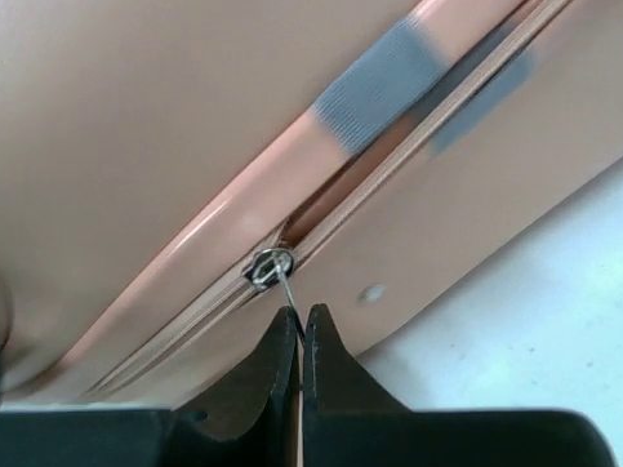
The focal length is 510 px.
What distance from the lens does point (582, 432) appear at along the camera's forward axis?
0.03 m

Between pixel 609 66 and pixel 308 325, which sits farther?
pixel 609 66

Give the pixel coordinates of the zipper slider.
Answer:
(270,263)

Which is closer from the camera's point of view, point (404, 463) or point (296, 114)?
point (404, 463)

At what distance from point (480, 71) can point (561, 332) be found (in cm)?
10.6

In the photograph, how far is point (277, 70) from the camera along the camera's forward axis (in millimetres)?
124

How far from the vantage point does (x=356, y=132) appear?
136mm

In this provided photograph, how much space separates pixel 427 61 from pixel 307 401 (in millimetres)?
93

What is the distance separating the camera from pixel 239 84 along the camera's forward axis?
123 mm

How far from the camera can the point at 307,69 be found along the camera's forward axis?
12.6cm

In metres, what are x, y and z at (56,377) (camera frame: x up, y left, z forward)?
(-0.046, 0.082, 0.163)

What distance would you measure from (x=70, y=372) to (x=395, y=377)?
13.0 cm

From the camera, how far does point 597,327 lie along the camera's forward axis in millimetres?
180

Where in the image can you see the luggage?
(172, 93)

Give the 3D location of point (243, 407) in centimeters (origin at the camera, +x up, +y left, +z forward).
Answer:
(-2.6, 1.0, 7.7)

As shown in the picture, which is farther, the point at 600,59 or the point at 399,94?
the point at 600,59

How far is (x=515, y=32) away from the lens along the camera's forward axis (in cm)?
13.3

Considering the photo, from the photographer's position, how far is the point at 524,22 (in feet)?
0.43

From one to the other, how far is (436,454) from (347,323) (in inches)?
7.00
